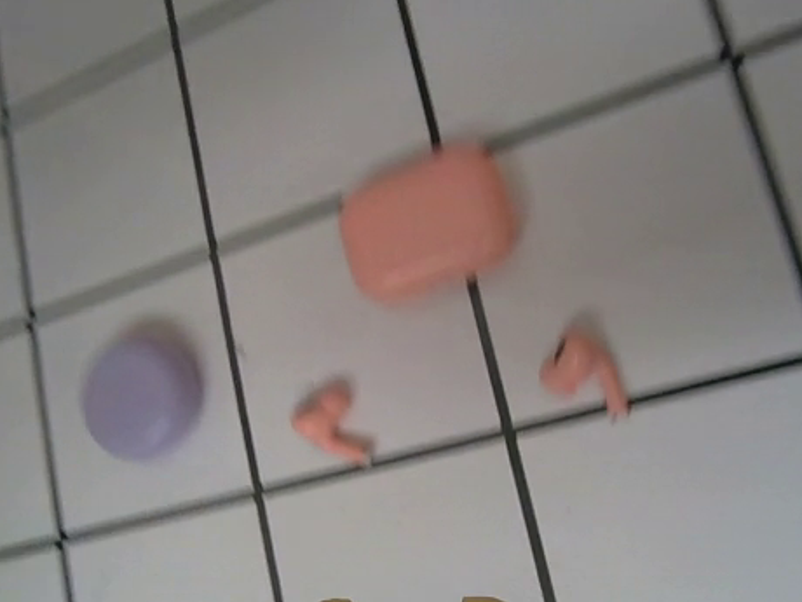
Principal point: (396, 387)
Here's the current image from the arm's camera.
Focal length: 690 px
Input: Where in 3D space is the round purple disc, relative to the camera? Use the camera axes x forward, y right, z up and give the answer in cm.
Output: (26.4, -9.9, -0.2)
